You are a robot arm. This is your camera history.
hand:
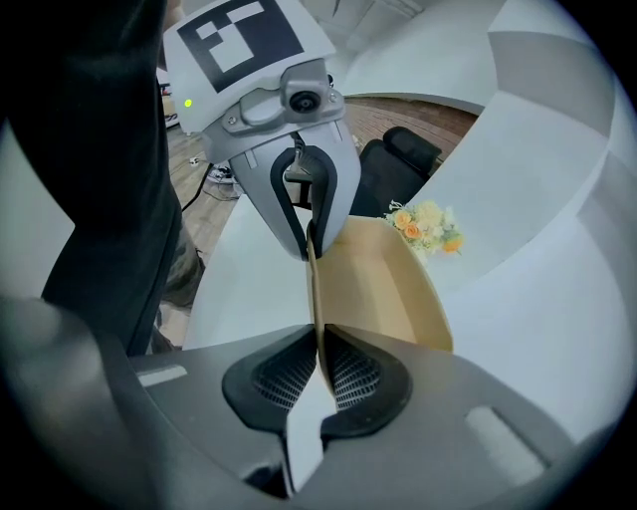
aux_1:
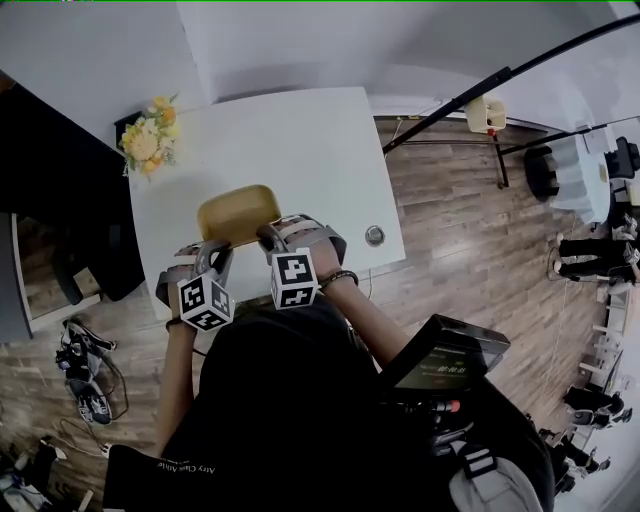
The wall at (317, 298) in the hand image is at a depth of 11 cm.
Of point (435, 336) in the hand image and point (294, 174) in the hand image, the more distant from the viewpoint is point (294, 174) in the hand image.
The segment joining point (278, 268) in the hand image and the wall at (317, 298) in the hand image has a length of 21 cm.
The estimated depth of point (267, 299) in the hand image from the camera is 27 cm.
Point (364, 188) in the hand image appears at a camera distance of 82 cm.
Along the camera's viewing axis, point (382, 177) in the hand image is 75 cm out.
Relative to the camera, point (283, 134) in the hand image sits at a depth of 9 cm.
